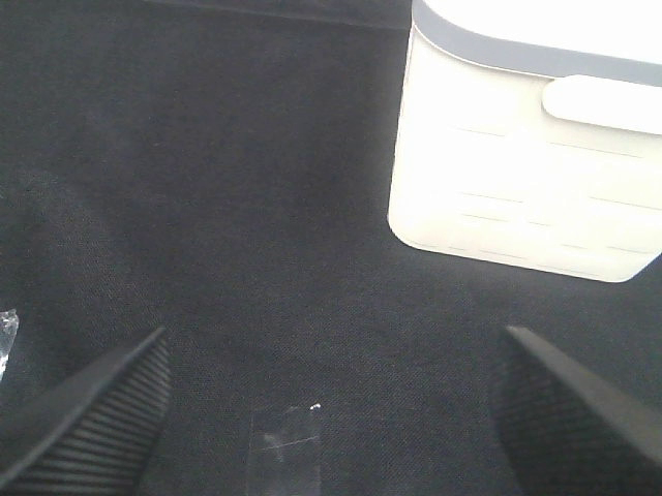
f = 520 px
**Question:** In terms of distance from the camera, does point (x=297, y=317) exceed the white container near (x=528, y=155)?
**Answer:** yes

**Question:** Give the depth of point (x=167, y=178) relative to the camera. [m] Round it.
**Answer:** about 0.47 m

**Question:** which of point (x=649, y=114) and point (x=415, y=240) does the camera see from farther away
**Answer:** point (x=415, y=240)

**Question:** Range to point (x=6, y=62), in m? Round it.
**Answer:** about 0.56 m

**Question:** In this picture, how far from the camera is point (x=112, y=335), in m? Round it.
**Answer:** about 0.37 m

